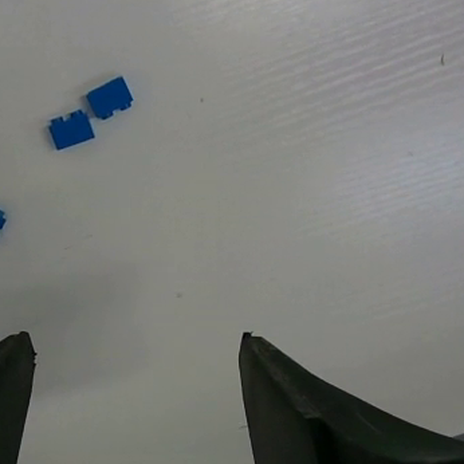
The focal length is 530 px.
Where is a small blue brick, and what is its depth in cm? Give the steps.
Position in the image: (70, 129)
Edges: (51, 136), (90, 122)
Apparent size = sqrt((90 - 51)**2 + (136 - 122)**2) = 41 px
Actual size ~ 1.6 cm
Depth = focal length * actual size / apparent size = 530 * 1.6 / 41 = 20.7 cm
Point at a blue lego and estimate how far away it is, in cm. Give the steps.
Position in the image: (113, 95)
Edges: (91, 108), (127, 90)
Apparent size = sqrt((127 - 91)**2 + (108 - 90)**2) = 40 px
Actual size ~ 1.5 cm
Depth = focal length * actual size / apparent size = 530 * 1.5 / 40 = 19.9 cm
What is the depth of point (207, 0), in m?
0.195
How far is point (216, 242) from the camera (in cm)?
23.6
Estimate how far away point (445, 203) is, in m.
0.238
